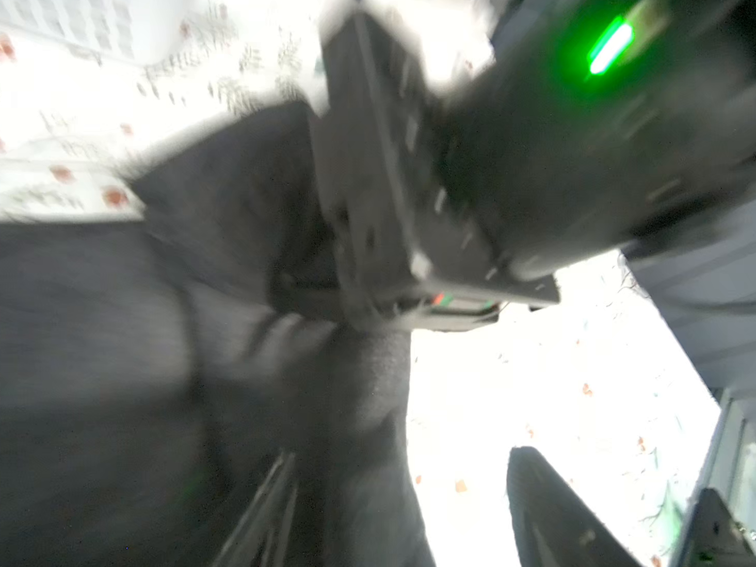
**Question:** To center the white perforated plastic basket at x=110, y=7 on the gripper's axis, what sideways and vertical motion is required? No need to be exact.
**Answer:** 6 in left / 5 in up

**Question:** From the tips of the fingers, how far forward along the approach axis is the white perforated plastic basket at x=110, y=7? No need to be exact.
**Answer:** 7 in

